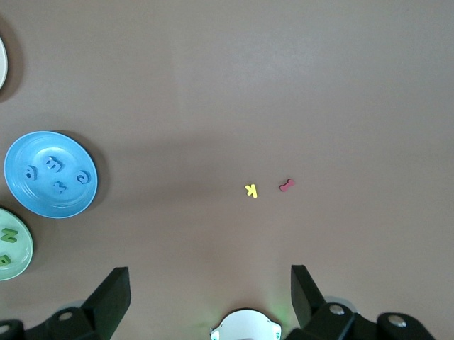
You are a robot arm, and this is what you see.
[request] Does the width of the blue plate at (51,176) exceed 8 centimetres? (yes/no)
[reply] yes
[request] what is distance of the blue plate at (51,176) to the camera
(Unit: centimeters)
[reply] 61.1
